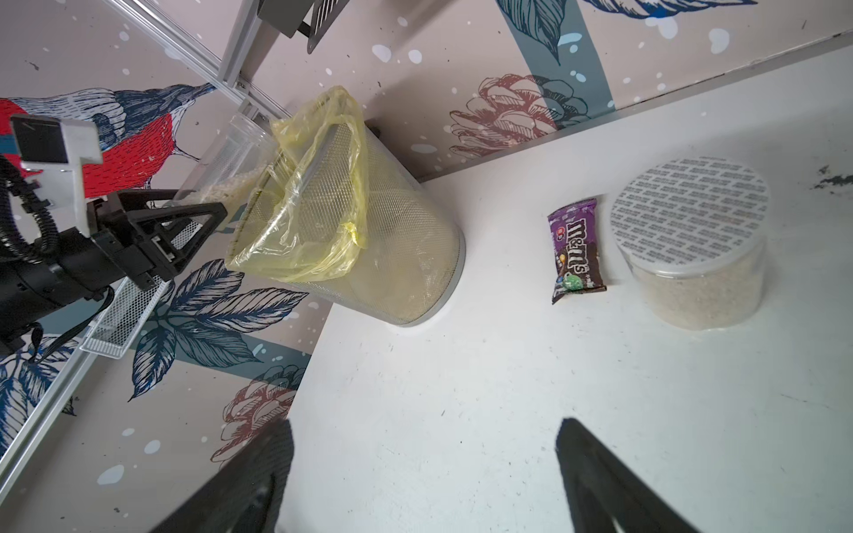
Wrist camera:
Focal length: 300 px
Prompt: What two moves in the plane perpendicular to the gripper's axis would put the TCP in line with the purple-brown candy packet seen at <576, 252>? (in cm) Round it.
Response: right: 17, then down: 6

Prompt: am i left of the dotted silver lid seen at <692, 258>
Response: yes

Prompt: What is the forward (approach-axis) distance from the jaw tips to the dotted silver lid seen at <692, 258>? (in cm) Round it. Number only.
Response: 11

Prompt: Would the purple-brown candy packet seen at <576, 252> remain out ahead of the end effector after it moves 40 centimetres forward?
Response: no

